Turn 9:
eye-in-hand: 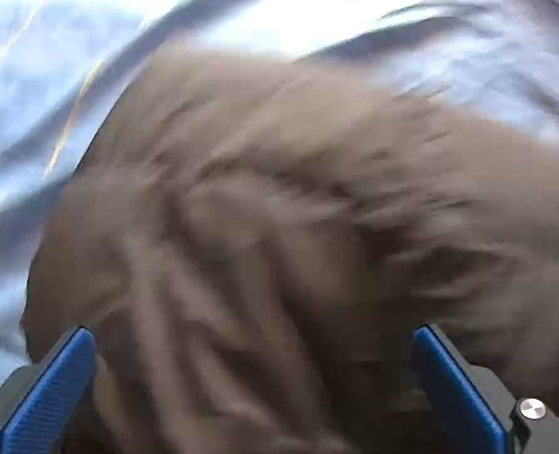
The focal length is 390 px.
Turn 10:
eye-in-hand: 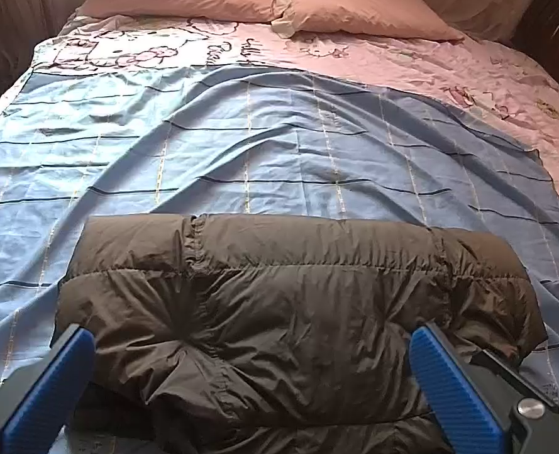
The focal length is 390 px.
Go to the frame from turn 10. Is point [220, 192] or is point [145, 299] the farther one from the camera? Point [220, 192].
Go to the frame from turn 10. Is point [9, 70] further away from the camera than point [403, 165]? Yep.
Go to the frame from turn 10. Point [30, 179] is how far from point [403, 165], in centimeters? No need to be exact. 70 cm.
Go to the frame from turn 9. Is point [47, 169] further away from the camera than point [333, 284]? Yep.
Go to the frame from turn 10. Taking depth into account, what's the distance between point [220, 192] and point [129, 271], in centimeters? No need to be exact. 27 cm.
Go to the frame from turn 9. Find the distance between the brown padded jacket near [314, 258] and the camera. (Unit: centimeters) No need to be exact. 12 cm.
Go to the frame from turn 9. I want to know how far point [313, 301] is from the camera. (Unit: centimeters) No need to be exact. 12 cm.
